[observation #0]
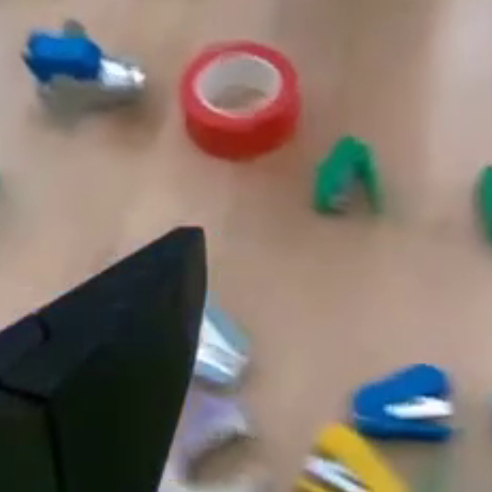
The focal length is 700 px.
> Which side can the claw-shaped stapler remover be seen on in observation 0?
right
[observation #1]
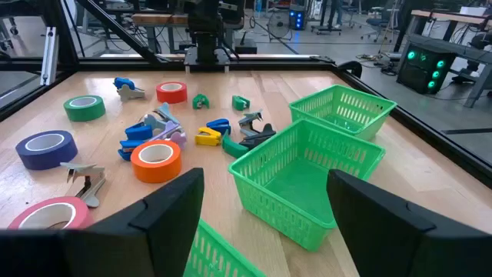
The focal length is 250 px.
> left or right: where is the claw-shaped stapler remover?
left
